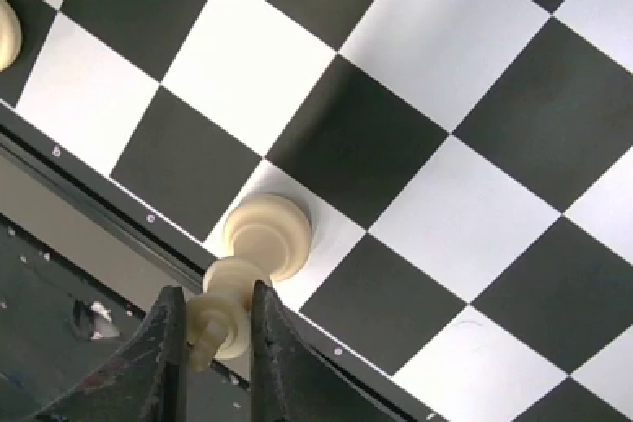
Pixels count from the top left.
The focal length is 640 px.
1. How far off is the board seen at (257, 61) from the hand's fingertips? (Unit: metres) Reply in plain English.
Measured from the fingertips, the board seen at (257, 61) is 0.06 m away.
